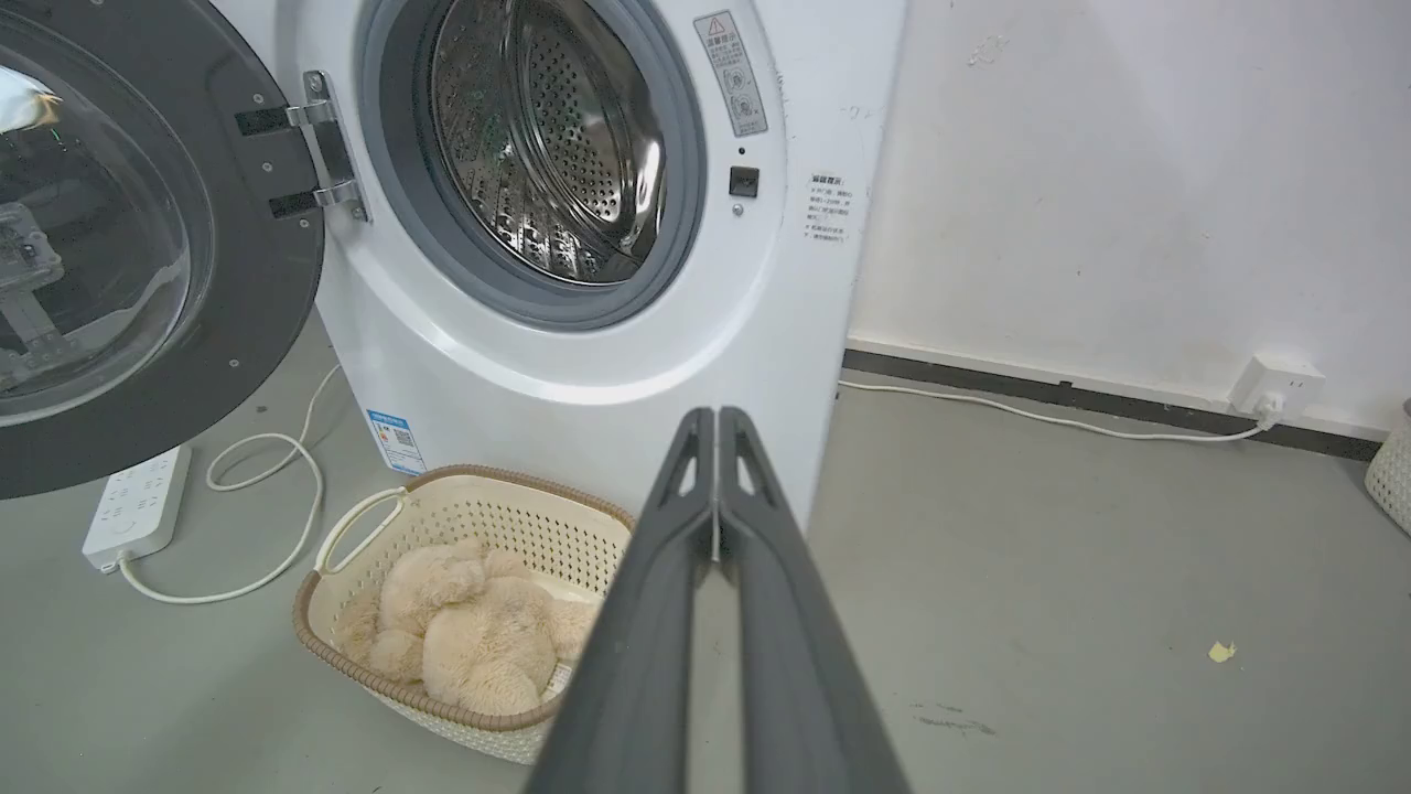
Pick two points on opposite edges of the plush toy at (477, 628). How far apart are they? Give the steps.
Physical size: about 19.5 cm
Edge pixels: (385, 582), (554, 666)
Size in the image = sqrt((554 - 385)^2 + (666 - 582)^2) = 189 px
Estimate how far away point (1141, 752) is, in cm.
51.9
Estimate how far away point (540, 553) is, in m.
0.66
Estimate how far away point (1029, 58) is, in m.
0.72
